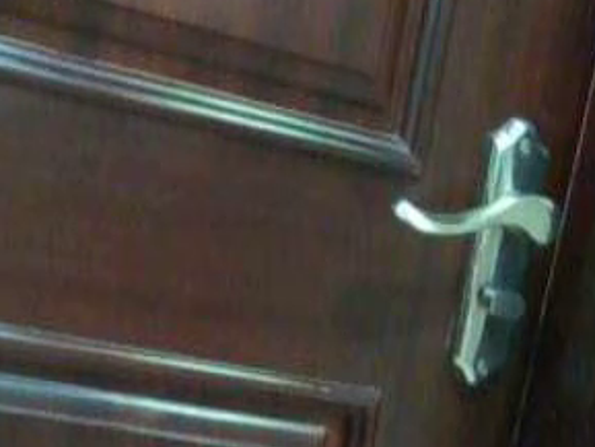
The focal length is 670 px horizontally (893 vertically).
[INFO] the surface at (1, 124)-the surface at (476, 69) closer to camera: The surface at (1, 124)
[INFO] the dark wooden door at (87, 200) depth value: 17.6 in
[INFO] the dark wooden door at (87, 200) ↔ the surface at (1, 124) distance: 2.6 in
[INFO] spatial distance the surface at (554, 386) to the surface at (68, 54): 15.6 in
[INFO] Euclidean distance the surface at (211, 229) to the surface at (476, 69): 8.3 in
